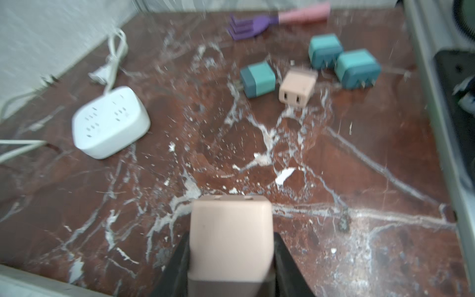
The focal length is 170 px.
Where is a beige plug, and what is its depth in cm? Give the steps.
Pixel: (296, 91)
Edges: (292, 105), (301, 69)
Size in the image = sqrt((301 - 292)^2 + (105 - 69)^2) = 37 px
Actual size: about 5.1 cm
Depth = focal length * actual size / size in the image = 170 * 5.1 / 37 = 23.4 cm
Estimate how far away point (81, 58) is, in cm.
46.5
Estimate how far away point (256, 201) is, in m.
0.081
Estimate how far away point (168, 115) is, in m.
0.277
